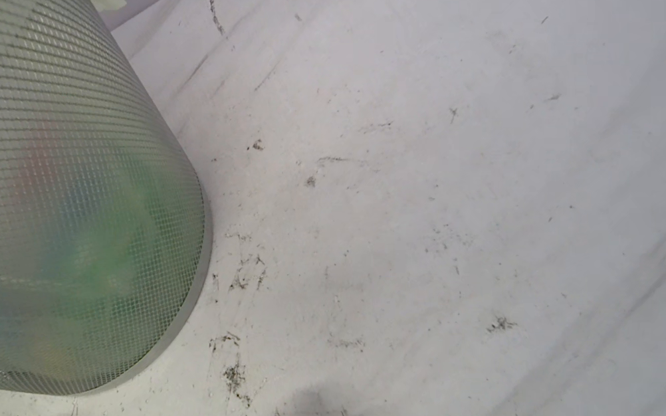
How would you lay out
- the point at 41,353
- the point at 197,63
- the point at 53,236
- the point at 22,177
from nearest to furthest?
the point at 22,177 → the point at 53,236 → the point at 41,353 → the point at 197,63

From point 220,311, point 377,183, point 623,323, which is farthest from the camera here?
point 377,183

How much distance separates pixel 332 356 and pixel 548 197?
0.151 m

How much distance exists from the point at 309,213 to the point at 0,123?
0.211 m

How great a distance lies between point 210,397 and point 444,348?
145 mm

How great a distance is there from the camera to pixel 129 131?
221 mm

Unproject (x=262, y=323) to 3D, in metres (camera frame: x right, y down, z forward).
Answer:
(-0.048, 0.072, 0.292)

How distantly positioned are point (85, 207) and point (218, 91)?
216mm

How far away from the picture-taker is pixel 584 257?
0.931ft

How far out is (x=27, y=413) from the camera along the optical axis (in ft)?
0.934

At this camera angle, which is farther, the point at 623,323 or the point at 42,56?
the point at 623,323

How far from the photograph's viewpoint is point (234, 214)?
333 millimetres

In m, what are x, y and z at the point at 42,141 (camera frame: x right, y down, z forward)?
(-0.115, -0.026, 0.159)

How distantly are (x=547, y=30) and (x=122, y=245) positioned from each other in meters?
0.305

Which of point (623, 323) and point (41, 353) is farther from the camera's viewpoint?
point (623, 323)

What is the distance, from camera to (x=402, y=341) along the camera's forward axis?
0.903 feet

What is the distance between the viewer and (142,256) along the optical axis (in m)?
0.242

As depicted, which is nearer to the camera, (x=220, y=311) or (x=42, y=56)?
(x=42, y=56)

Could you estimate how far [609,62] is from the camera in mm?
336

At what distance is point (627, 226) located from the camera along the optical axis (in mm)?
288

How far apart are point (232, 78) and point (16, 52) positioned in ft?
0.848

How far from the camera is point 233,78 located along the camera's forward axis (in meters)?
0.393

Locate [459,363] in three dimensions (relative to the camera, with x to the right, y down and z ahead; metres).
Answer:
(0.066, 0.081, 0.266)
